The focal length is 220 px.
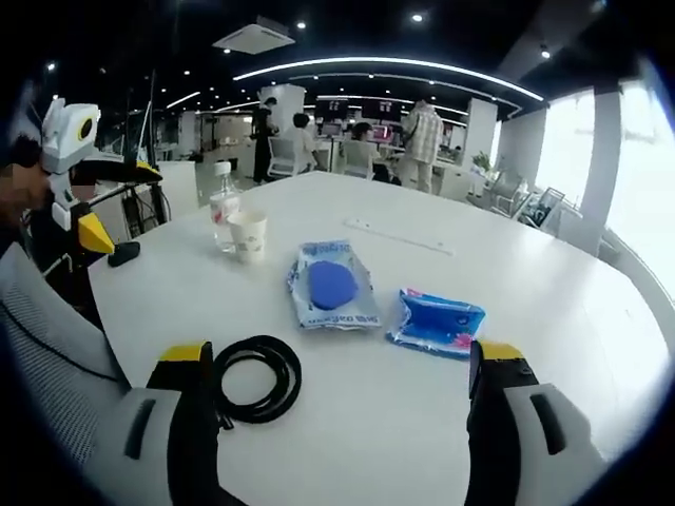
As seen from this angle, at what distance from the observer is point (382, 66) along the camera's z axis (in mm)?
3706

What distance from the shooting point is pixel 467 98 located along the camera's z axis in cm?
406.3

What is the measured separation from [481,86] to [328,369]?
5.715 m

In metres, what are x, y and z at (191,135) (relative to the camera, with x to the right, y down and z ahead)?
(-4.259, -3.220, 4.654)

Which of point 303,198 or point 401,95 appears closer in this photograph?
point 303,198

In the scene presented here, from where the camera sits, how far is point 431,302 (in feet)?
0.897

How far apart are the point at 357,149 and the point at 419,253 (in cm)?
226.1

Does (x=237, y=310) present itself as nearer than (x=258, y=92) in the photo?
Yes

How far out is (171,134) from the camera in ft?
13.622

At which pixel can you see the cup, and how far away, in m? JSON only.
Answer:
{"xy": [249, 235], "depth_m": 0.360}

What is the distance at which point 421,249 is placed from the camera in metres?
0.499

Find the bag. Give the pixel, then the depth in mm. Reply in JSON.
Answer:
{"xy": [316, 315], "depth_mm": 286}

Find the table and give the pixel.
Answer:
(548, 306)

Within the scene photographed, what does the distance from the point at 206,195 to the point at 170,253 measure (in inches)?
132.42

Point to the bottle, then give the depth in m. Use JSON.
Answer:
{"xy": [223, 219], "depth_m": 0.372}

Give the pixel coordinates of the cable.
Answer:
[256,378]

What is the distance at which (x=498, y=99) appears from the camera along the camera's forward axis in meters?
3.322

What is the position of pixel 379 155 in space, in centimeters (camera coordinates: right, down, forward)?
(43.5, -107.4, 238.2)

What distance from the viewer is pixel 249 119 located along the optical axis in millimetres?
5083

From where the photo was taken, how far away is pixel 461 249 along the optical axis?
0.519m

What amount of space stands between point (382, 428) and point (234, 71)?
6.409 m
